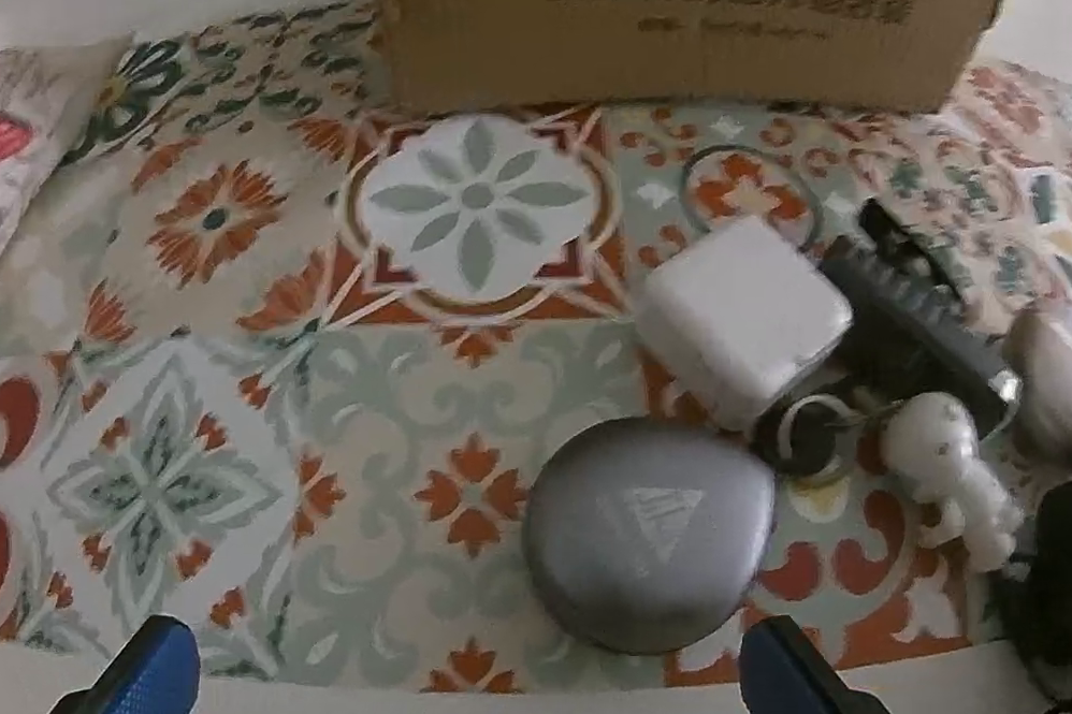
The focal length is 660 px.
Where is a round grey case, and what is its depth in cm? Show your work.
Pixel: (646, 522)
Endpoints: (615, 650), (672, 424)
Size in the image = √((672 - 615)² + (650 - 424)²) = 233 px
Actual size ≈ 5.1 cm
Depth = focal length × actual size / size in the image = 660 × 5.1 / 233 = 14.4 cm
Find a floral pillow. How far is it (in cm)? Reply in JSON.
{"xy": [6, 129], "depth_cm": 19.6}
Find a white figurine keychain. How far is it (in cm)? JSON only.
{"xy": [932, 435], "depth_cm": 13.6}
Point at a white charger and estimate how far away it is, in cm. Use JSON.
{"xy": [735, 314], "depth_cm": 15.0}
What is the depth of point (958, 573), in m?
0.15
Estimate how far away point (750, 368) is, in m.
0.15
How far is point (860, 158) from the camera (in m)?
0.20
